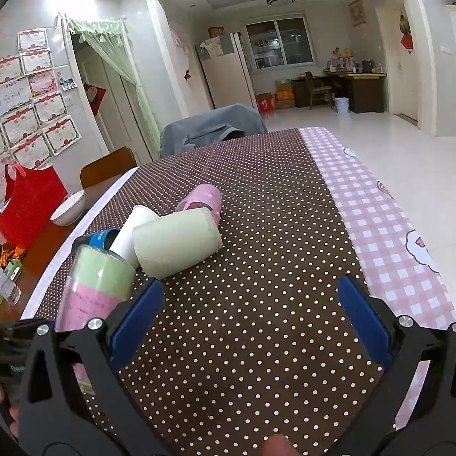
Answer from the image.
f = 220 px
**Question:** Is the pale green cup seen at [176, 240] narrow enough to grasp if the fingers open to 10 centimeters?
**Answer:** yes

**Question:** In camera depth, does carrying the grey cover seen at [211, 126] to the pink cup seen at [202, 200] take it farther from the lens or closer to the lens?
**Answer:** closer

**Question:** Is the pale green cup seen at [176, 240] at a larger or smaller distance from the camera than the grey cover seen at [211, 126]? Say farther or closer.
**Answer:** closer

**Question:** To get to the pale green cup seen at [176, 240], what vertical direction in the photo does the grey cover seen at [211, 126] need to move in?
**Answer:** down

